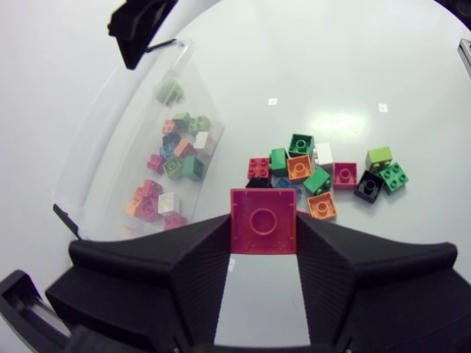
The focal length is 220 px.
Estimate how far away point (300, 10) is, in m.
0.53
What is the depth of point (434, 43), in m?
0.35
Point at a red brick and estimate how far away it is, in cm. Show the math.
Pixel: (263, 208)
Edge pixels: (262, 188), (262, 254)
Size in the image = 254 - 188 = 66 px
True size ≈ 3.3 cm
Depth = focal length * true size / size in the image = 220 * 3.3 / 66 = 11.0 cm
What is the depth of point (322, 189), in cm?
28.5
